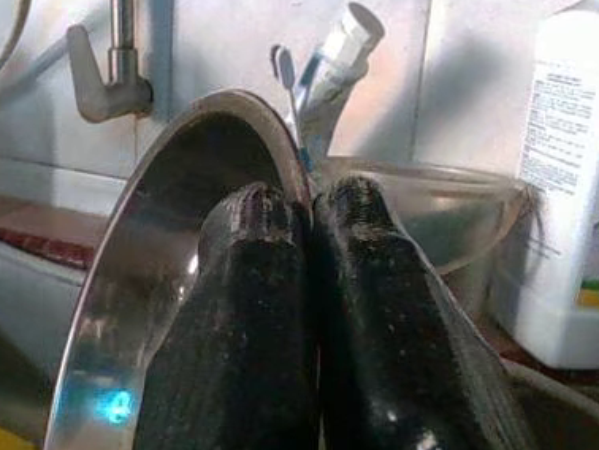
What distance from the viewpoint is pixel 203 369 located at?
62mm

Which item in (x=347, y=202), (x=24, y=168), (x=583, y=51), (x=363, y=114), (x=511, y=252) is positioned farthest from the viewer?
(x=24, y=168)

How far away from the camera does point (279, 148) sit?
124 mm

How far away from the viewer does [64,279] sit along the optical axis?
1.468ft

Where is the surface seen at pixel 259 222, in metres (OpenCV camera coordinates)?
(-0.005, 0.000, 0.084)

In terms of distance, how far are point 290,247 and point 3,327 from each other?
18.76 inches

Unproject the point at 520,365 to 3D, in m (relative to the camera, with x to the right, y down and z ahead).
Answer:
(0.118, 0.075, 0.362)

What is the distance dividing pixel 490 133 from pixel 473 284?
0.396 ft

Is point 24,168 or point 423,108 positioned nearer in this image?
point 423,108

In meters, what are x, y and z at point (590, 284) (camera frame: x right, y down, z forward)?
(0.150, 0.030, 0.348)

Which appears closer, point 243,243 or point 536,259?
point 243,243

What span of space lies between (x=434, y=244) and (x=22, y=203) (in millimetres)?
375

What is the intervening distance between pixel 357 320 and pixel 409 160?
394mm

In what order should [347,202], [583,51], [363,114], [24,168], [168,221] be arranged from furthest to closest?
1. [24,168]
2. [363,114]
3. [583,51]
4. [168,221]
5. [347,202]

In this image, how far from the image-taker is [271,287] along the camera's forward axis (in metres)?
0.070

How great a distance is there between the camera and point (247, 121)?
143 mm

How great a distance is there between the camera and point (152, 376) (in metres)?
0.066

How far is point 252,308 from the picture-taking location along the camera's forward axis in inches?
2.62

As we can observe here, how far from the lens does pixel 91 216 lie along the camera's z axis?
0.532m

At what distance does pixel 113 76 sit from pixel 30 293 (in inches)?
6.86

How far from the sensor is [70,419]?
21.0cm
